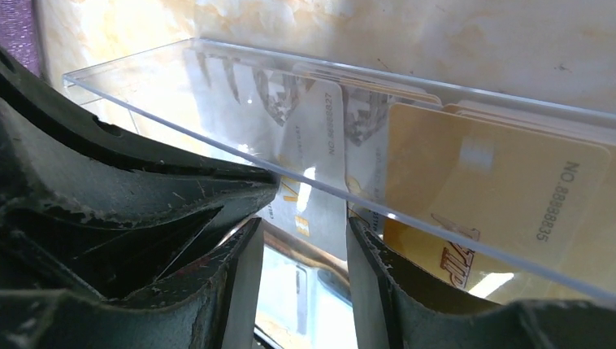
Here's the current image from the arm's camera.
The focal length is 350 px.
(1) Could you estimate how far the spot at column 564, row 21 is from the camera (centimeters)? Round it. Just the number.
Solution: 8
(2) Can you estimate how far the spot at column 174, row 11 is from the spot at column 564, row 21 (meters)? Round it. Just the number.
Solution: 0.16
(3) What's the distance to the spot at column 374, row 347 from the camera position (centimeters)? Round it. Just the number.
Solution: 8
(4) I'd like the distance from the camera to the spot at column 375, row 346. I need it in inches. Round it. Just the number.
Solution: 3
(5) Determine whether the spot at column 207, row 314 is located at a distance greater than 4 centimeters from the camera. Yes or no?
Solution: yes
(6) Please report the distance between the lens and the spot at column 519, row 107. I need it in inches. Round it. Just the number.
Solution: 4
